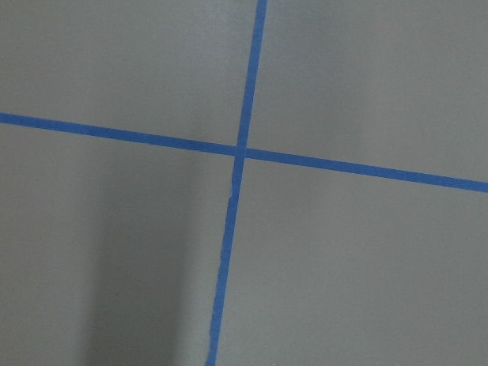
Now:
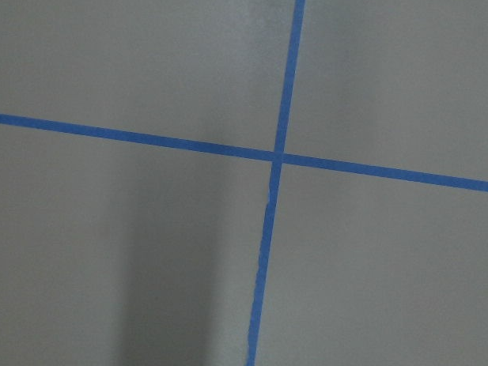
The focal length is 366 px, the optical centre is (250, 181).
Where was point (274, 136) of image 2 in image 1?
[236, 130]
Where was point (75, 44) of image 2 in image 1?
[35, 36]
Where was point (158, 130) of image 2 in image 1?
[120, 124]
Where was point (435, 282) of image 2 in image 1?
[393, 274]
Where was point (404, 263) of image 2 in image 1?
[363, 256]
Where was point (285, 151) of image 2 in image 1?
[248, 145]
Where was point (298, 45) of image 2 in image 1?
[261, 41]
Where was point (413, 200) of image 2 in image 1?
[372, 194]
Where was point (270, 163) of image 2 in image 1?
[232, 157]
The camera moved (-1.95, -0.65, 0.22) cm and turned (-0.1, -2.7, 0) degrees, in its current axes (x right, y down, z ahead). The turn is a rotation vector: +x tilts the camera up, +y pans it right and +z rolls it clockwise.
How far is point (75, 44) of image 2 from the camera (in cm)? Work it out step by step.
Same point in image 1: (35, 36)
Lens distortion: small
Corrected for the turn = (35, 36) rotated by (0.1, 2.7, 0) degrees = (57, 39)
Disparity in x = 57 - 75 = -18 px
Pixels from centre = 57 - 250 = -193 px
Depth = (focal length * move right - pixels from centre * move ahead) / disparity = (366 * (-1.95) - (-193) * 0.22) / (-18) = (-713.7 - (-42.46)) / (-18) = -671.24 / (-18) = 37.3 cm
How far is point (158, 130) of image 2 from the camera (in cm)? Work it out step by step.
Same point in image 1: (120, 124)
Lens distortion: small
Corrected for the turn = (120, 124) rotated by (0.1, 2.7, 0) degrees = (139, 124)
Disparity in x = 139 - 158 = -19 px
Pixels from centre = 139 - 250 = -111 px
Depth = (focal length * move right - pixels from centre * move ahead) / disparity = (366 * (-1.95) - (-111) * 0.22) / (-19) = (-713.7 - (-24.42)) / (-19) = -689.28 / (-19) = 36.3 cm
